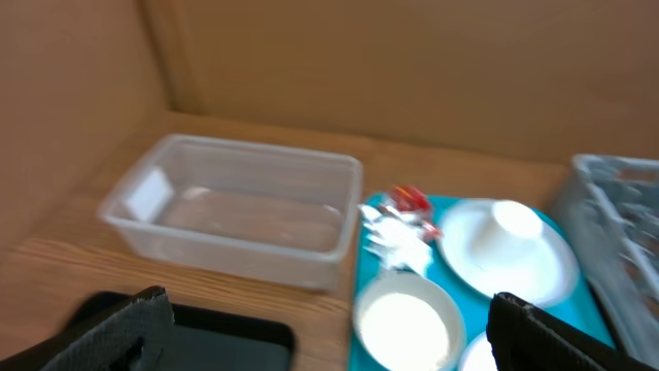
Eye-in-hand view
(1) Looking at this photo, would you say the spot at (481, 141) is nearer to the camera than the spot at (99, 288)? Write 1 for yes and 0 for no.
Solution: 0
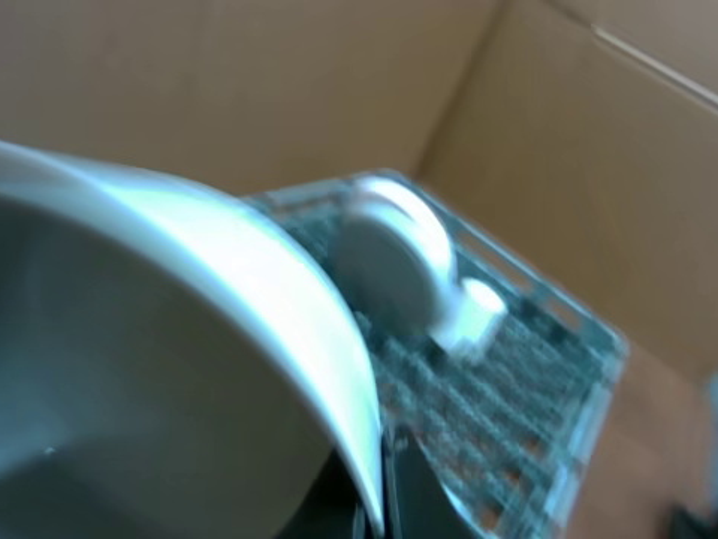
(2) Looking at this photo, would you say the spot at (606, 237) is nearer to the camera than the spot at (534, 430)? Write 1 for yes and 0 for no.
Solution: 0
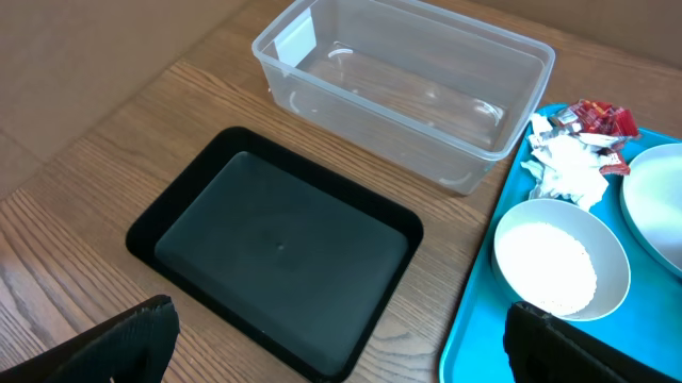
(3) Looking at this photo, would you say the spot at (140, 46) is nearer to the camera than the spot at (387, 357)? Write 1 for yes and 0 for no.
Solution: 0
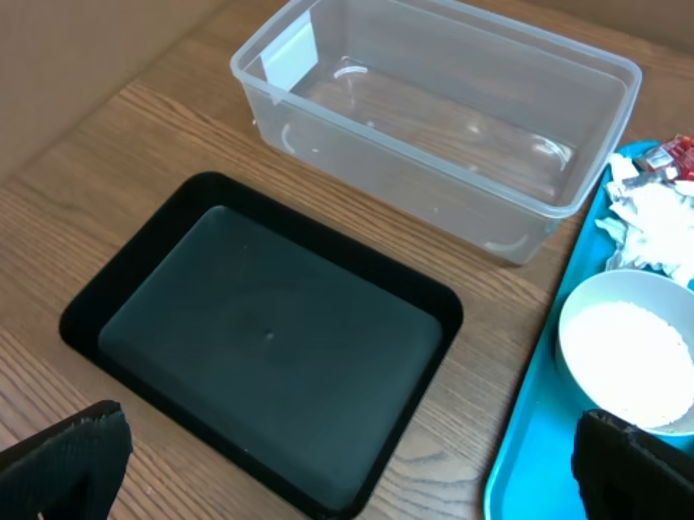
(4) Looking at this photo, would you say the spot at (550, 425) is nearer to the camera than the spot at (237, 168)? Write 1 for yes and 0 for no.
Solution: 1
